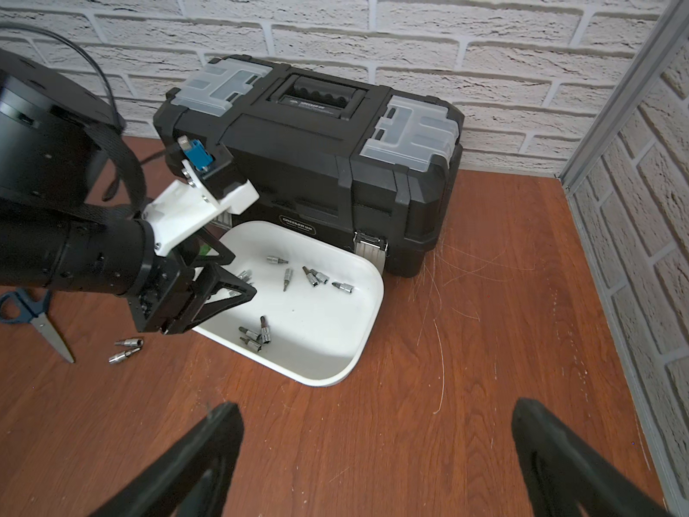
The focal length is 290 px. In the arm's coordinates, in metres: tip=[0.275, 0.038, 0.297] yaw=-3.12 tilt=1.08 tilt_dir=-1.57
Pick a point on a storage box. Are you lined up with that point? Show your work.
Storage box: pixel (320, 340)
Spot straight below the gripper: (370, 457)
Gap right in the image ≈ -0.071 m
Gap up in the image ≈ 0.125 m
Image right, in the arm's axes = (cos(yaw), sin(yaw)) = (cos(-3.12), sin(-3.12)) = (-1.000, -0.022)
Image up, in the arm's axes = (-sin(yaw), cos(yaw)) = (0.022, -1.000)
Move = gap right × image right + gap up × image up = -0.071 × (-1.000, -0.022) + 0.125 × (0.022, -1.000) = (0.074, -0.123) m
Goal = tip + move = (0.275, 0.038) + (0.074, -0.123) = (0.349, -0.085) m
Distance to move = √(0.074² + (-0.123)²) = 0.144 m
Lined up (within 0.02 m)? 0.144 ≥ 0.02, so no
